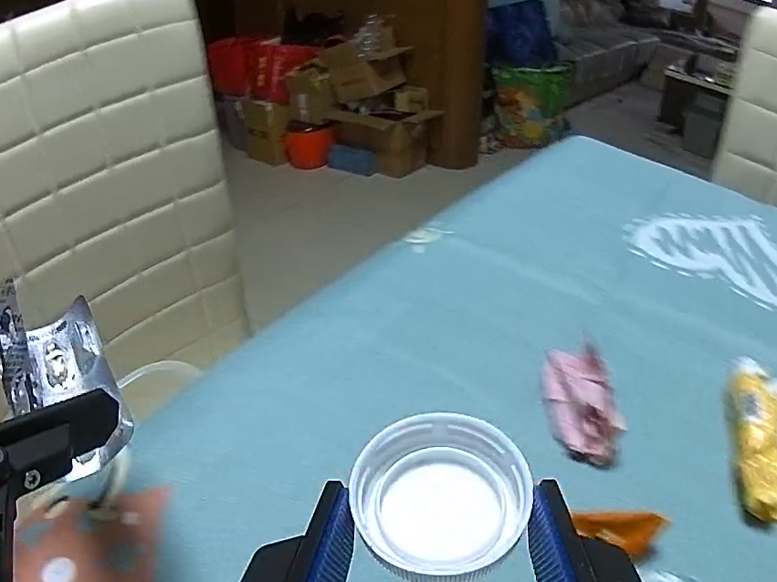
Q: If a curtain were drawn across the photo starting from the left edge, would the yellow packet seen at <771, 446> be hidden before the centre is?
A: No
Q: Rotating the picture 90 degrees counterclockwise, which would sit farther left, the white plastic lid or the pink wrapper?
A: The pink wrapper
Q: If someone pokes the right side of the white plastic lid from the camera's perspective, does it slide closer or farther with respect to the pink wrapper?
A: Farther
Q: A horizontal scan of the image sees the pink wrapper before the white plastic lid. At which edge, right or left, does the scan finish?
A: Left
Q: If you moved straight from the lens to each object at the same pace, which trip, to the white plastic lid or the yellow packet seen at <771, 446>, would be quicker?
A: The white plastic lid
